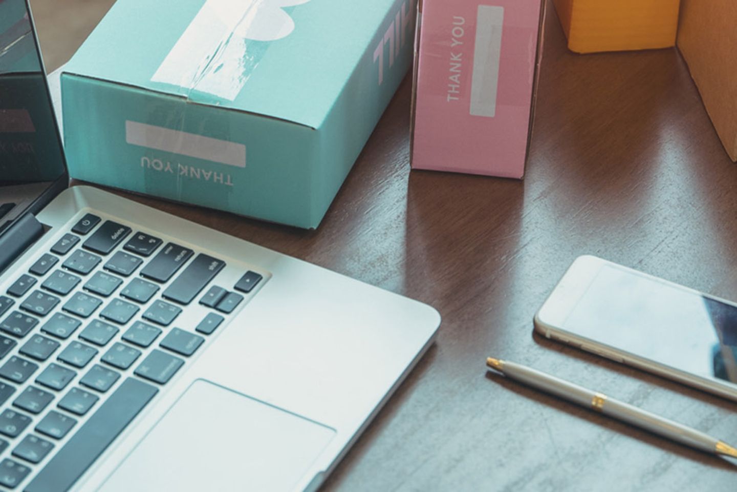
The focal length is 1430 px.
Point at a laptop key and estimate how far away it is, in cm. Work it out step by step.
Pixel: (193, 279)
Edge pixels: (169, 300), (217, 259)
Size in pixels = √((217 - 169)² + (300 - 259)²) = 63 px
Physical size ≈ 3.4 cm
Distance = focal length × physical size / size in pixels = 1430 × 3.4 / 63 = 77.2 cm
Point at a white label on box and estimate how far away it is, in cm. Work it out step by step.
Pixel: (186, 143)
Edge pixels: (125, 130), (244, 156)
Size in pixels = √((244 - 125)² + (156 - 130)²) = 122 px
Physical size ≈ 7.0 cm
Distance = focal length × physical size / size in pixels = 1430 × 7.0 / 122 = 82.0 cm
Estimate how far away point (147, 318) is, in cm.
75.4
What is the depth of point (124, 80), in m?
0.805
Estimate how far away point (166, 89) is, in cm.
80.0
